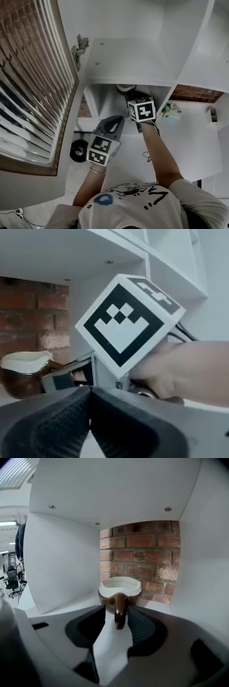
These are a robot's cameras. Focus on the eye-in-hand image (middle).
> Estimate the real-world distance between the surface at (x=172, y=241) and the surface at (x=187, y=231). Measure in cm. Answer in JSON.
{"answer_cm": 7.6}
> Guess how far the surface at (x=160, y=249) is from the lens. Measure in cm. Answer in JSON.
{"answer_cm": 58.0}
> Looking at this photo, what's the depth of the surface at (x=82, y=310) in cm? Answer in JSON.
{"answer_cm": 33.9}
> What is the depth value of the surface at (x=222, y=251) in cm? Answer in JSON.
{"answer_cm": 67.9}
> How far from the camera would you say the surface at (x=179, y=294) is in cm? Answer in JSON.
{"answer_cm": 64.7}
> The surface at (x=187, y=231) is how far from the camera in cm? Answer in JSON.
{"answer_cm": 50.3}
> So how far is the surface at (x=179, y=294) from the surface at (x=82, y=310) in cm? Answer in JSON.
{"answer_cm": 50.0}
